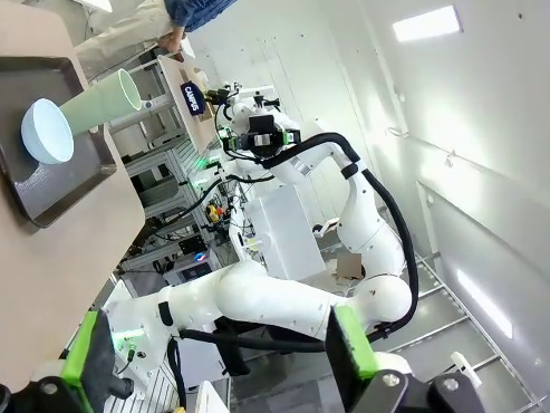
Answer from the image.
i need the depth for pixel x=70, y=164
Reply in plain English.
The depth is 0.71 m.
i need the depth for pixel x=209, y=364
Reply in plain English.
Roughly 2.43 m from the viewpoint.
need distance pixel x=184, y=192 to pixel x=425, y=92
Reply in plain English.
It comes to 2.28 m.
